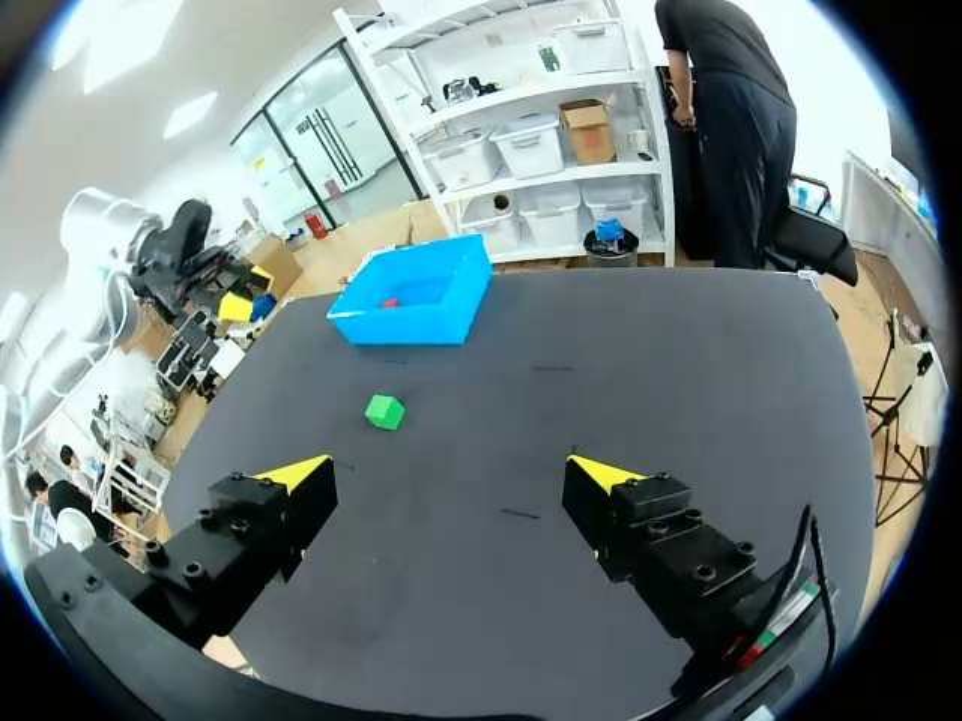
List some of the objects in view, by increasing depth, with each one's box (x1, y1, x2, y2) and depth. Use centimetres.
green cube: [365, 395, 406, 431]; 35.0 cm
blue box: [326, 234, 493, 344]; 53.4 cm
brown cardboard box: [559, 99, 616, 165]; 94.0 cm
clear plastic storage bin: [490, 113, 564, 179]; 108.3 cm
clear plastic storage bin: [424, 131, 502, 191]; 123.5 cm
black trash can: [583, 230, 639, 267]; 123.8 cm
clear plastic storage bin: [582, 177, 648, 239]; 124.8 cm
clear plastic storage bin: [519, 182, 582, 246]; 135.1 cm
clear plastic storage bin: [460, 194, 520, 255]; 151.5 cm
brown cardboard box: [245, 234, 304, 299]; 289.2 cm

